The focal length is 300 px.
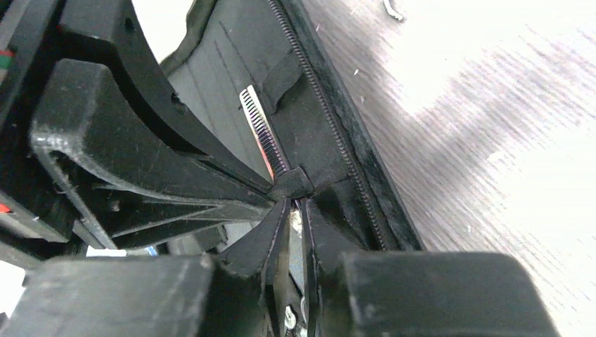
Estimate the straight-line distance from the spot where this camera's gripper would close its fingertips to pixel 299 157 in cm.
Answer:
2.6

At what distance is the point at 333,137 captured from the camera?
0.473 feet

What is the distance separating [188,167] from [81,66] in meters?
0.050

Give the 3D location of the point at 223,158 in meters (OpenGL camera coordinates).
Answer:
(-0.033, 0.005, -0.133)

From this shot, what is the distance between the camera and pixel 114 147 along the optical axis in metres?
0.074

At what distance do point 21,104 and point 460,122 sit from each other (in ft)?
0.517

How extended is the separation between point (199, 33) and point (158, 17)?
0.168ft

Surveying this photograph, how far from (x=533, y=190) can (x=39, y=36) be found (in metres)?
0.180

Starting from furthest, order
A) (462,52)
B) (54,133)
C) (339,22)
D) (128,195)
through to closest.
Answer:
(339,22)
(462,52)
(128,195)
(54,133)

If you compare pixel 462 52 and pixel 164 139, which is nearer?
pixel 164 139

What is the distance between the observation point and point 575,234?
0.130 m

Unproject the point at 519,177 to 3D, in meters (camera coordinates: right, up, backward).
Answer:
(0.100, -0.004, -0.136)

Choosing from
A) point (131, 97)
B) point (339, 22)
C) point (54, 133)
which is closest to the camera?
point (54, 133)

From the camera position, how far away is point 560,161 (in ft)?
0.421

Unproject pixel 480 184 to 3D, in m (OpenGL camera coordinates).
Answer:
(0.086, -0.007, -0.145)

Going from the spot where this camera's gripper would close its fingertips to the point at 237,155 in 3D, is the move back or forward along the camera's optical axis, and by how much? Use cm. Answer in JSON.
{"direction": "forward", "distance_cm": 5.1}

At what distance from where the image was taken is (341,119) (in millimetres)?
138

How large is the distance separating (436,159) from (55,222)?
0.153 metres

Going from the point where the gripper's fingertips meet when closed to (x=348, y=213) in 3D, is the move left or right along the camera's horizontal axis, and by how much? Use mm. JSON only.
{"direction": "right", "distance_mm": 26}

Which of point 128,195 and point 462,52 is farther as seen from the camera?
point 462,52

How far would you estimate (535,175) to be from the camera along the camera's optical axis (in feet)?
0.438

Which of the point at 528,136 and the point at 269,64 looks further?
the point at 269,64

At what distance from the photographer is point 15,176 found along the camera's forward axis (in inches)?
2.42

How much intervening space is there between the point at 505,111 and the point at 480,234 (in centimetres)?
6.0

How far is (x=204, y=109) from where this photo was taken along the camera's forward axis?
21.8cm

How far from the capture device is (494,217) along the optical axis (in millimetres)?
144

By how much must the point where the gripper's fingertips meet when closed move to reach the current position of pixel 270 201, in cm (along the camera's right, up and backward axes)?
(-1.2, 0.0, -0.9)
